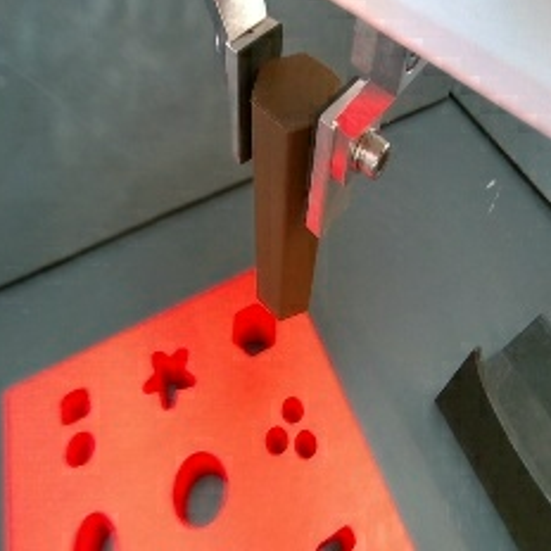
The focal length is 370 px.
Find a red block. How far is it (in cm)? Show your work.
Pixel: (112, 440)
Edges: (5, 412), (350, 412)
Apparent span = 350 − 5 = 345 px
True span ≈ 24.9 cm
Distance from the camera = focal length × true span ÷ apparent span = 370 × 24.9 ÷ 345 = 26.7 cm
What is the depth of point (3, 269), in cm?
36.5
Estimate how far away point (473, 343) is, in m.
0.35
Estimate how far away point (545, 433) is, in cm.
30.2
